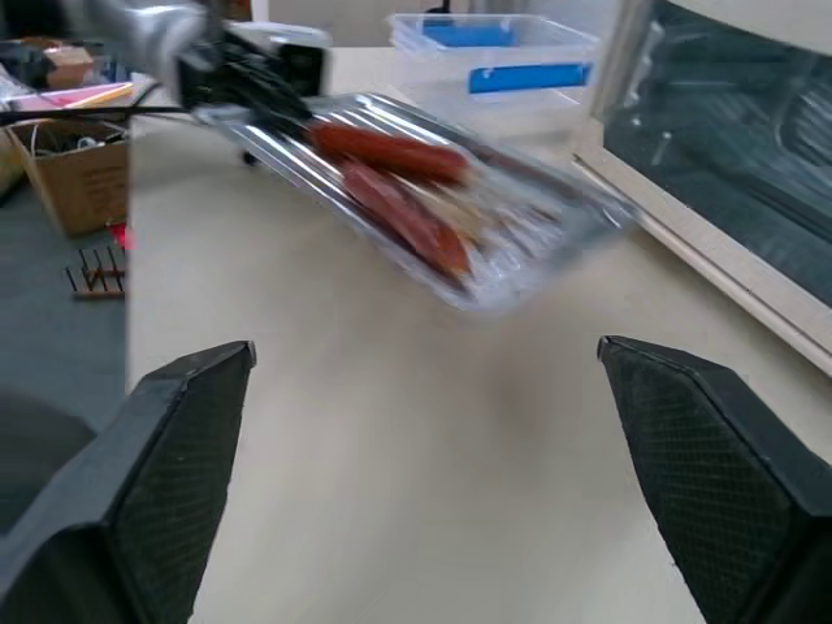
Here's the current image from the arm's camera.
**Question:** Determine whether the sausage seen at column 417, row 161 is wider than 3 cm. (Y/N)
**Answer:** N.

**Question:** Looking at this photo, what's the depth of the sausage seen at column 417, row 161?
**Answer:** Around 0.267 m.

